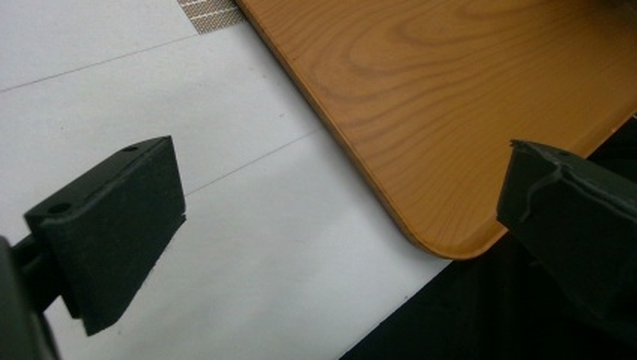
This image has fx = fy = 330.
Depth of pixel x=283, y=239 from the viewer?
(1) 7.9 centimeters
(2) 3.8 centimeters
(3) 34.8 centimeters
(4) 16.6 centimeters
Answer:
4
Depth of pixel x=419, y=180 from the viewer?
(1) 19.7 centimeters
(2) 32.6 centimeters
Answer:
1
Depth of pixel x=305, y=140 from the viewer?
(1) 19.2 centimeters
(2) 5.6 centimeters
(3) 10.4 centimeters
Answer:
1
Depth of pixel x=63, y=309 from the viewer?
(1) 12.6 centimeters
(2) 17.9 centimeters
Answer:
1
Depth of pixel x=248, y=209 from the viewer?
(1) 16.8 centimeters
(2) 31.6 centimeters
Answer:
1
